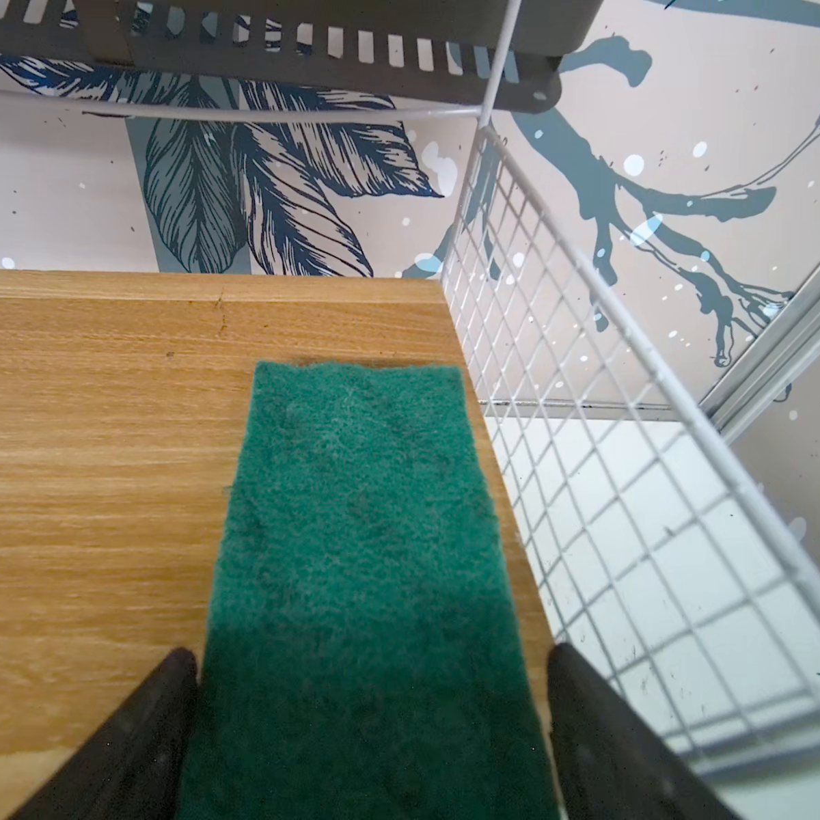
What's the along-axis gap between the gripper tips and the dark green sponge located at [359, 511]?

3.4 cm.

